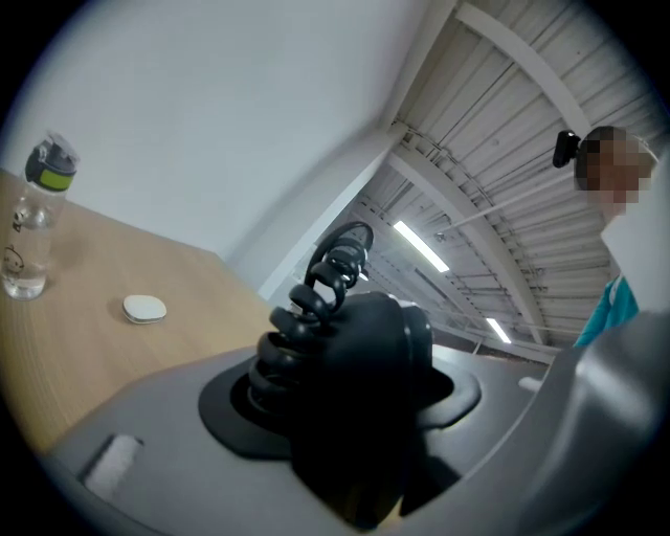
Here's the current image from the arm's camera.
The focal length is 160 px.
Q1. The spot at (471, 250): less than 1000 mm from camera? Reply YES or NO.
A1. NO.

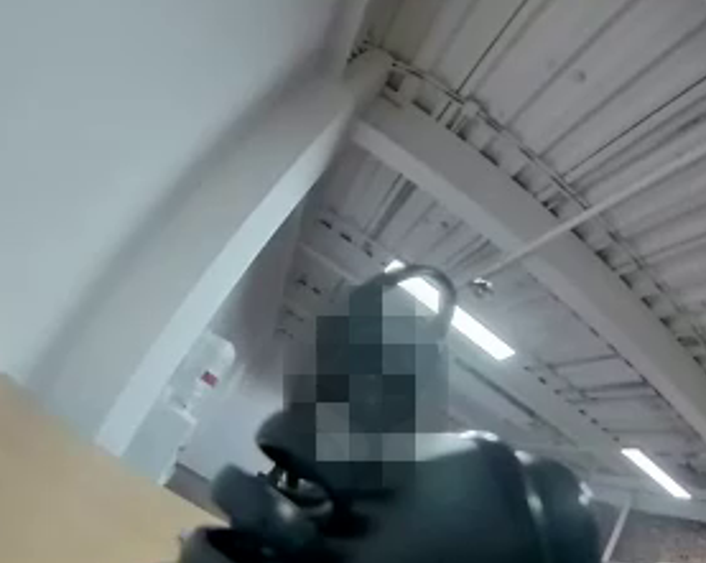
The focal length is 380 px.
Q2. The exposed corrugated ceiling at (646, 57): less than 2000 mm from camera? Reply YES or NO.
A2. YES.

